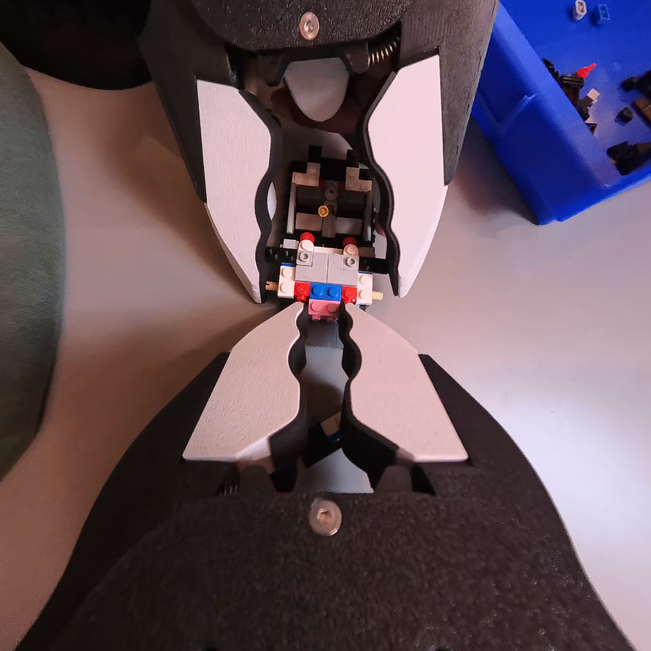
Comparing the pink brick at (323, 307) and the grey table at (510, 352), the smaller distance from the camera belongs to the pink brick.
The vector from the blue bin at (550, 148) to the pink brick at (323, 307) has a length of 14.4 centimeters.
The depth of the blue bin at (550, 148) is 14.2 centimeters.
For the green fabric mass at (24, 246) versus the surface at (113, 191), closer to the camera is the green fabric mass at (24, 246).
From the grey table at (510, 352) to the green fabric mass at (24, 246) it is 26.5 centimeters.
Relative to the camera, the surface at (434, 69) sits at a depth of 8.9 centimeters.
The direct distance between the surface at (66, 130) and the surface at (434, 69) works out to 21.8 centimeters.
